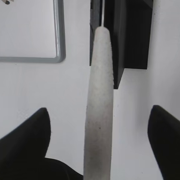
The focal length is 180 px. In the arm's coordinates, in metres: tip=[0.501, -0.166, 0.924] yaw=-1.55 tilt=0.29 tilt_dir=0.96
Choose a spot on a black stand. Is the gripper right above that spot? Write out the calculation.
Black stand: at (131, 33)
Spot straight below the gripper: (99, 121)
Gap right in the image: about 0.010 m
Gap up in the image: about 0.056 m
Image right, in the arm's axes = (cos(yaw), sin(yaw)) = (cos(-1.55), sin(-1.55)) = (0.021, -1.000)
Image up, in the arm's axes = (-sin(yaw), cos(yaw)) = (1.000, 0.021)
Move = gap right * image right + gap up * image up = 0.010 * (0.021, -1.000) + 0.056 * (1.000, 0.021) = (0.056, -0.009) m
New position = tip + move = (0.501, -0.166) + (0.056, -0.009) = (0.557, -0.175) m
Length of the move = sqrt(0.056^2 + (-0.009)^2) = 0.057 m
Lined up (within 0.02 m)? 0.057 >= 0.02, so no
